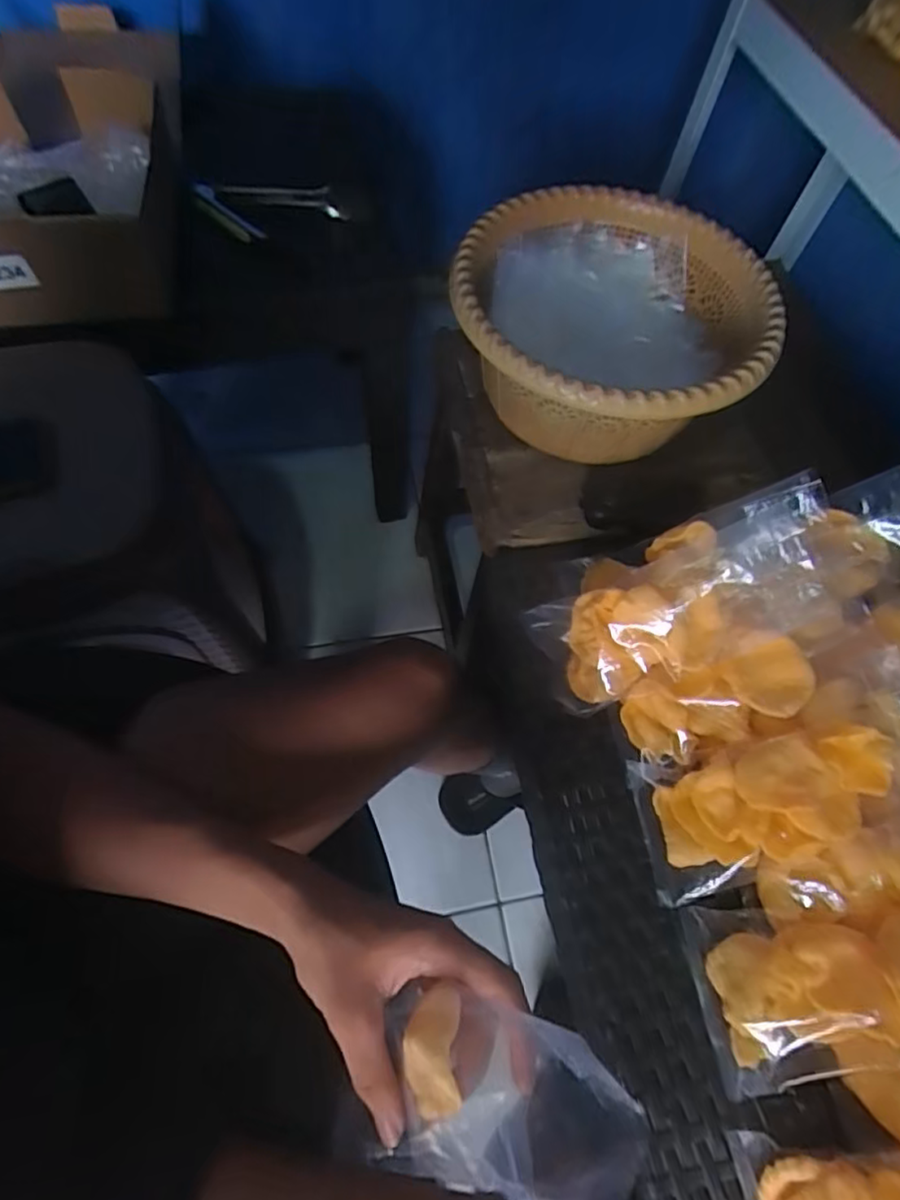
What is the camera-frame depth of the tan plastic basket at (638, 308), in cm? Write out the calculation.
Opposite edges: (451, 308), (785, 308)
Real size across the view: about 30.3 cm
Size in the image = 785 - 451 = 334 px
Focal length: about 610 px
Depth = focal length * real size / size in the image = 610 * 30.3 / 334 = 55.3 cm
